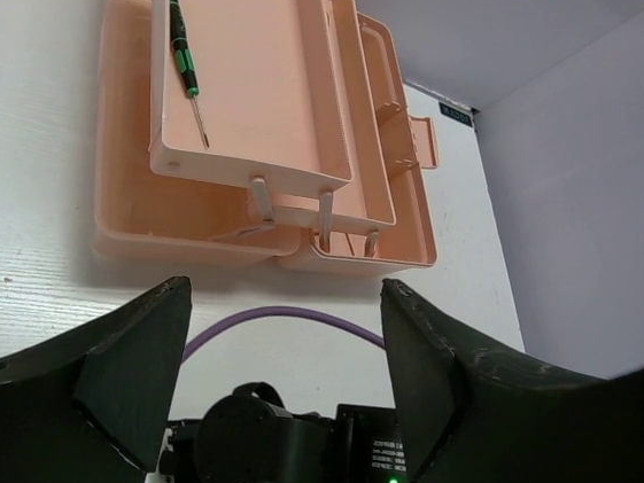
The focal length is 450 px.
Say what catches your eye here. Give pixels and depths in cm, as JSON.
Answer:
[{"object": "slim black-green screwdriver", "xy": [185, 61], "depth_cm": 37.2}]

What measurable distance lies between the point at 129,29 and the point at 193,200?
0.825 feet

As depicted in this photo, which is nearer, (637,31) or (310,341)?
(310,341)

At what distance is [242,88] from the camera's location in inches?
16.11

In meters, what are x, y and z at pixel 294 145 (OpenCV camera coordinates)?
(-0.026, -0.091, 0.423)

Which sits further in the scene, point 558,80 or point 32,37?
point 558,80

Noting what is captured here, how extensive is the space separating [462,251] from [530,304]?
0.676 feet

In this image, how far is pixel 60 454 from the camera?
2.75 inches

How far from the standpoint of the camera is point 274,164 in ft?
1.16

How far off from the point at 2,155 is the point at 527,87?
0.99 m

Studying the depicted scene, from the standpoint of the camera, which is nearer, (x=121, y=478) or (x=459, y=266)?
(x=121, y=478)

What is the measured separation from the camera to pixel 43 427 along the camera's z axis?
6.5 centimetres

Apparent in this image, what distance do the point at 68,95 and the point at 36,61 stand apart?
0.05m

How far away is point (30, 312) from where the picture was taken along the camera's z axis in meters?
0.42

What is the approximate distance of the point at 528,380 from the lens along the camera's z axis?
6.8cm

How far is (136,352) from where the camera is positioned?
0.329 ft

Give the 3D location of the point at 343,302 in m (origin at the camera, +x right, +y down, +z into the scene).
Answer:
(0.031, 0.087, 0.654)

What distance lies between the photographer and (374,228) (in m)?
0.52
